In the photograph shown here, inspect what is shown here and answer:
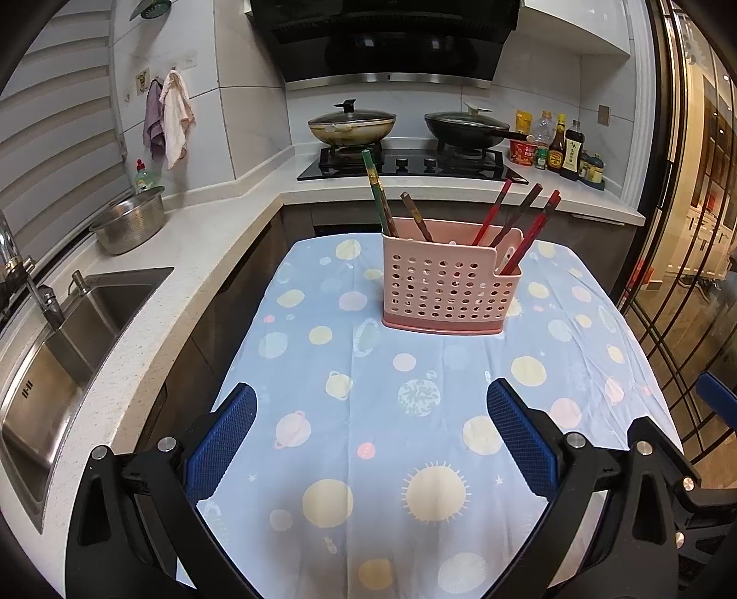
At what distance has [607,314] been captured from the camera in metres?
0.401

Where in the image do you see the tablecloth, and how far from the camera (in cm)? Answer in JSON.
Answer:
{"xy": [349, 414], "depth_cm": 30.6}

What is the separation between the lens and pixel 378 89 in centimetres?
99.3

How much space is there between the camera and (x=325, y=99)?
1.030 m

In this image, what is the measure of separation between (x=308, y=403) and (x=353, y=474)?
0.104m

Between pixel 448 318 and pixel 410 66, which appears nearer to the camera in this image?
pixel 448 318

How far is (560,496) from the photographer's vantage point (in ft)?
0.144

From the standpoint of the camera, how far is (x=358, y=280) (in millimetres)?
498

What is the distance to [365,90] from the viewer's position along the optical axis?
0.997 metres

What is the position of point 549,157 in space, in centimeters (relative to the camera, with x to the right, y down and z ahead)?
(79.3, -62.0, 94.8)

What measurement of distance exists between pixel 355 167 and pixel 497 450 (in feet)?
2.922

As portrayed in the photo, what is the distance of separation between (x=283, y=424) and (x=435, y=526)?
0.202 m

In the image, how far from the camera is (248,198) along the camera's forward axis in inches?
28.86

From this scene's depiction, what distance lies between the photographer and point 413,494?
0.759 ft

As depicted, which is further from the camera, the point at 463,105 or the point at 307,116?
the point at 307,116

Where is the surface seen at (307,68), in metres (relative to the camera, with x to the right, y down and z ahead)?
(-0.256, -0.945, 0.857)

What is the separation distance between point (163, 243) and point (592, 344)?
93.5 centimetres

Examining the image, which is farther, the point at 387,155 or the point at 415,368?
the point at 387,155
